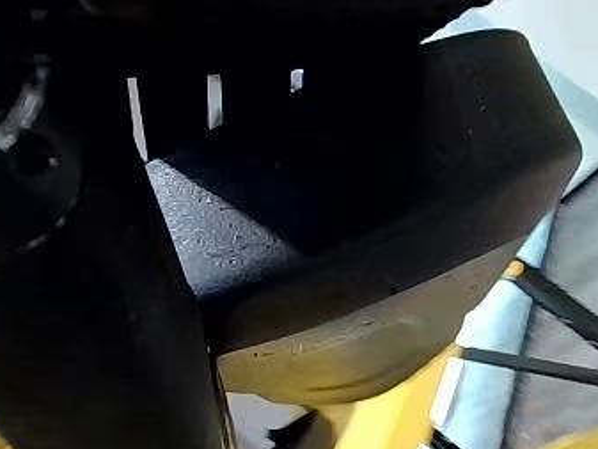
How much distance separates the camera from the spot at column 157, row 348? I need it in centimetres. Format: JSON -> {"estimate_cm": 6.7}
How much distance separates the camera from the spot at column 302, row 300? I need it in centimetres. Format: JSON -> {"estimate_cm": 7.6}
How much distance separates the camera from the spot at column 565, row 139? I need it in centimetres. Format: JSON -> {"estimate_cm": 8.6}
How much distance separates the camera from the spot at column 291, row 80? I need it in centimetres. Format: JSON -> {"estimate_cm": 8.2}
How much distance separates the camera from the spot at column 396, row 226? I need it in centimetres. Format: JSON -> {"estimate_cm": 7.9}
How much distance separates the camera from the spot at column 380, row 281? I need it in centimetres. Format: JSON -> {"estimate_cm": 8.0}
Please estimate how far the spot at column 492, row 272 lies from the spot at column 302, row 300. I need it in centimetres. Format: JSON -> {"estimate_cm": 3.2}
